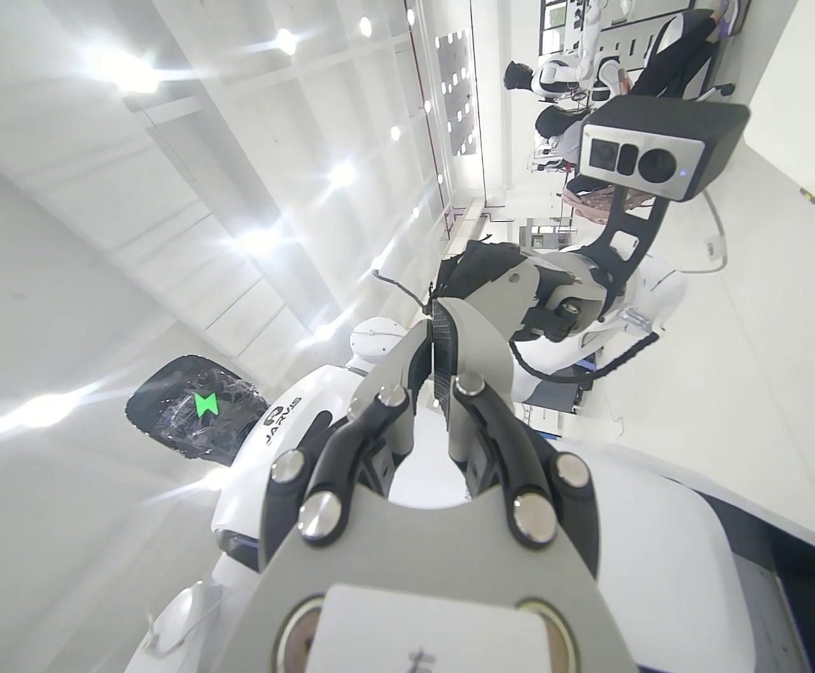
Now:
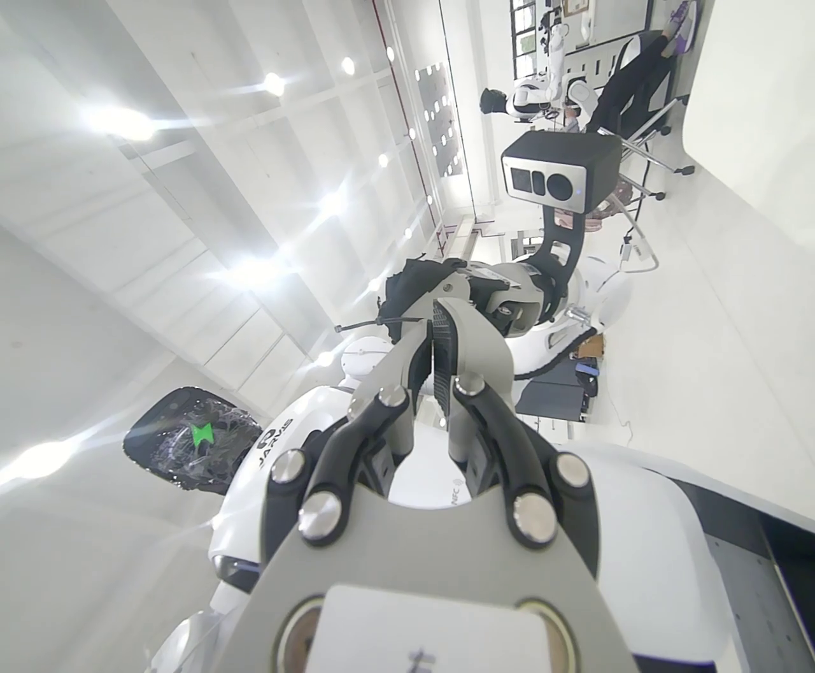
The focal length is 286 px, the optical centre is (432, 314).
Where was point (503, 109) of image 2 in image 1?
[528, 86]
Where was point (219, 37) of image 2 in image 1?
out of view
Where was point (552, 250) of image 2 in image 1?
[613, 241]
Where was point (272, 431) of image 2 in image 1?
[280, 408]
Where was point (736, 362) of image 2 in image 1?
[741, 368]
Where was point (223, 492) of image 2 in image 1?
[226, 463]
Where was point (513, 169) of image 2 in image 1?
[595, 141]
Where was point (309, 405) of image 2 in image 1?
[316, 384]
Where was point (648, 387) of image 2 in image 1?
[645, 385]
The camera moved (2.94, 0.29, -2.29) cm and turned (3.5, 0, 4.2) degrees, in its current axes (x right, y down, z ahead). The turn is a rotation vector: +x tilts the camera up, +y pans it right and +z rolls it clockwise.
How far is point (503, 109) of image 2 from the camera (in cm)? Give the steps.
Match in image 1: (528, 86)
Lens distortion: small
Corrected for the turn = (528, 86) rotated by (-3.5, 0, -4.2) degrees = (508, 107)
Parallax in x = 508 - 503 = 5 px, too small to triangulate
Estimated depth ≈ 251.4 cm
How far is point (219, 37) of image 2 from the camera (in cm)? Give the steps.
Match in image 1: out of view, so can't triangulate
Estimated depth ≈ 244.7 cm
